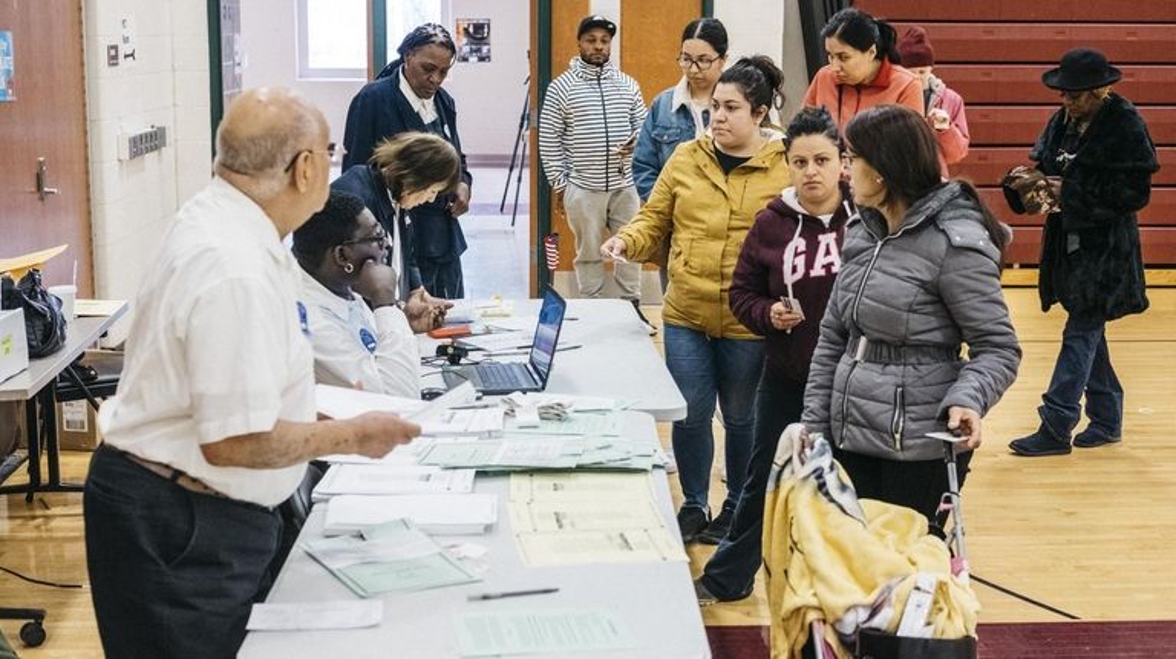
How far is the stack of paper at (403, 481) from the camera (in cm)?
301.6
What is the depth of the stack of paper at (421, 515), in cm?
280.9
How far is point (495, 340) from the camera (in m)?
4.430
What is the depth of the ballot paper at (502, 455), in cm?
315.8
